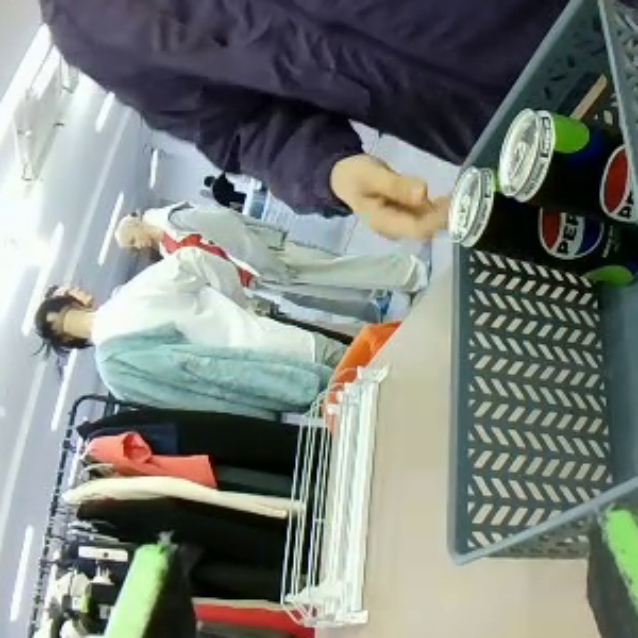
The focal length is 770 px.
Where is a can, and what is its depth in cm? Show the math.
Pixel: (562, 162)
Opposite edges: (563, 209), (580, 121)
Size in the image = sqrt((580 - 563)**2 + (209 - 121)**2) = 90 px
True size ~ 6.2 cm
Depth = focal length * true size / size in the image = 770 * 6.2 / 90 = 53.0 cm
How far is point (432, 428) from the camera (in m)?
0.931
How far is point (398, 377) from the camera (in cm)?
113.2
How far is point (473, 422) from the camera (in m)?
0.506
